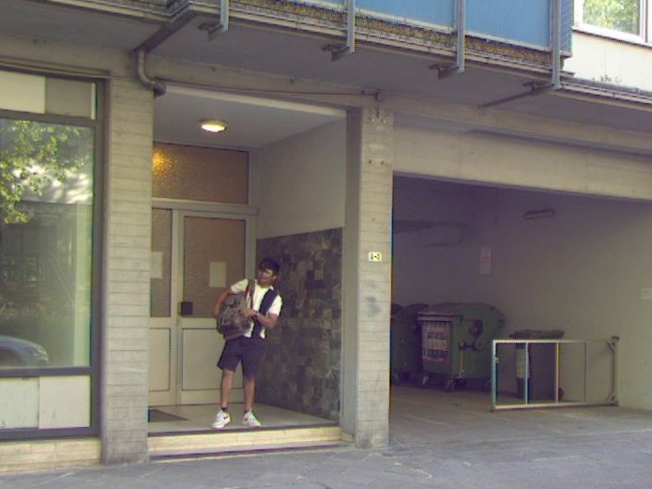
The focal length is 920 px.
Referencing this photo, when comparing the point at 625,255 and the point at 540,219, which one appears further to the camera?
the point at 540,219

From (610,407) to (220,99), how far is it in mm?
6672

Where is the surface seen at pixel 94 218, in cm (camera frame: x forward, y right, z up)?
(831, -206, 22)

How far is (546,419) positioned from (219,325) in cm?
439

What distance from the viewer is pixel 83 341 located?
830cm

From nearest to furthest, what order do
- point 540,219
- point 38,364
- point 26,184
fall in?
point 38,364, point 26,184, point 540,219

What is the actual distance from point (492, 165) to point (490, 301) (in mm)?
5036

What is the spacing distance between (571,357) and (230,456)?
7340 millimetres

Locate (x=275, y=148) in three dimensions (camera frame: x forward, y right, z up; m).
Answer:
(11.10, -0.59, 1.09)

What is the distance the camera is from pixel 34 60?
8.19 metres

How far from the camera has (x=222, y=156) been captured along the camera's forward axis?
11847 millimetres

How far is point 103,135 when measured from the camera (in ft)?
27.2

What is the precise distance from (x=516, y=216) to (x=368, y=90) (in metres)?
6.62

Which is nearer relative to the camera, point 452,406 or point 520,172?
point 520,172

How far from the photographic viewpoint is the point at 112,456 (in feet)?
26.7

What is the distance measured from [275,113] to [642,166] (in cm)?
532

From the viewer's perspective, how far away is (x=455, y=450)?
9.12m

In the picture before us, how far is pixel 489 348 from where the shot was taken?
50.7ft

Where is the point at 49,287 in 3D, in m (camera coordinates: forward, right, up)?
(9.34, -2.77, -0.43)

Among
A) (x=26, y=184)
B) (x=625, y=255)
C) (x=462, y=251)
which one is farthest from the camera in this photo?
(x=462, y=251)

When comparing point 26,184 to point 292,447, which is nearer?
point 292,447

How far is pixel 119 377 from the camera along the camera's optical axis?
823cm

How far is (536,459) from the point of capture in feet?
28.9
